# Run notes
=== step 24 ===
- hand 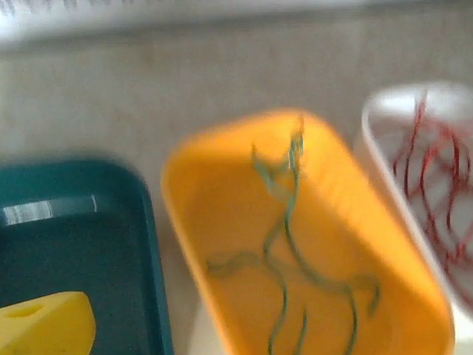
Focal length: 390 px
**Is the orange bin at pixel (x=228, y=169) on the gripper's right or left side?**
With respect to the fingers, the orange bin at pixel (x=228, y=169) is located on the left.

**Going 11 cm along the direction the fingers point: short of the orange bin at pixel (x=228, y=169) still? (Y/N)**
Y

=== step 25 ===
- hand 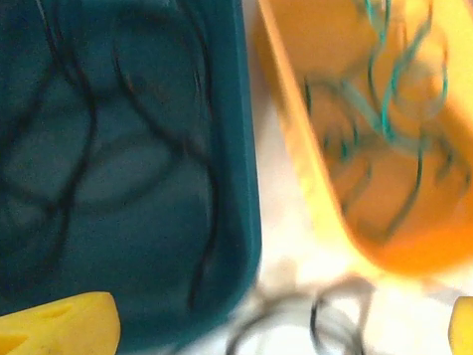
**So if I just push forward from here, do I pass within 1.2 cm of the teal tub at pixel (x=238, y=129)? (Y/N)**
N

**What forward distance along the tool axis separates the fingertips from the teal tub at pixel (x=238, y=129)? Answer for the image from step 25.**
The axial distance from the jaws to the teal tub at pixel (x=238, y=129) is 14.0 cm.

